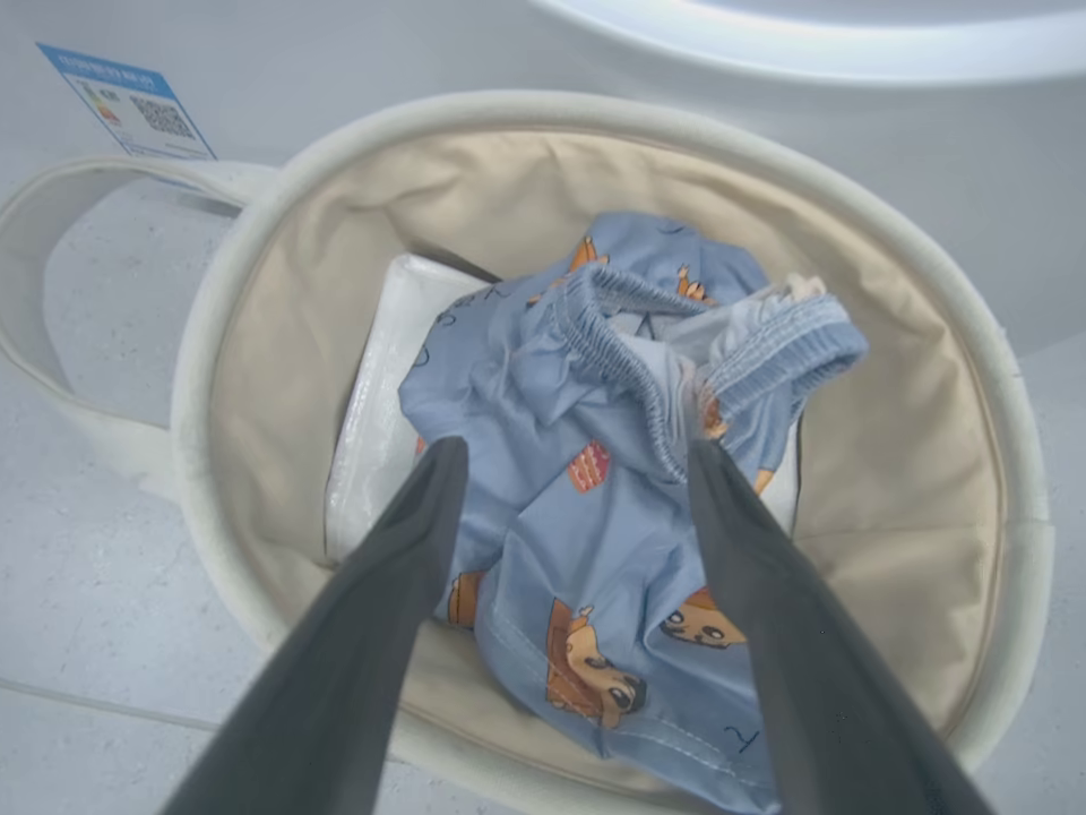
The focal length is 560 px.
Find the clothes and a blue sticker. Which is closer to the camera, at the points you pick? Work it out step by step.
Clothes: at (553, 374), depth: about 19.2 cm
Blue sticker: at (128, 100), depth: about 30.3 cm
Compare the depths: 19.2 < 30.3
Closer: clothes
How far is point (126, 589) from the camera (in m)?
0.332
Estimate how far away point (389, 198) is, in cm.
24.4
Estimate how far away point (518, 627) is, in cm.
20.0
